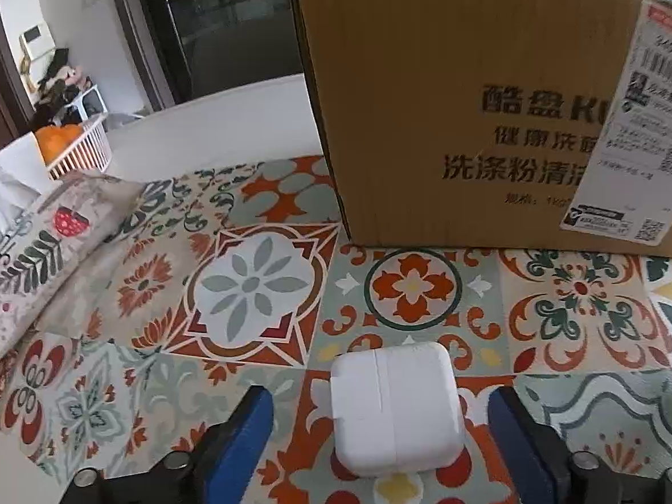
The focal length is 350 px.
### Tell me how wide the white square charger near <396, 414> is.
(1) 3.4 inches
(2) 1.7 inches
2

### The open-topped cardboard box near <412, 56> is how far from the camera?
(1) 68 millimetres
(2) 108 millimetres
2

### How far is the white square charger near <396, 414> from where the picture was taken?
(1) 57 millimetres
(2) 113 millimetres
2

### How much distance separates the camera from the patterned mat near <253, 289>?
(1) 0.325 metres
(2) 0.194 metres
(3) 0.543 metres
2

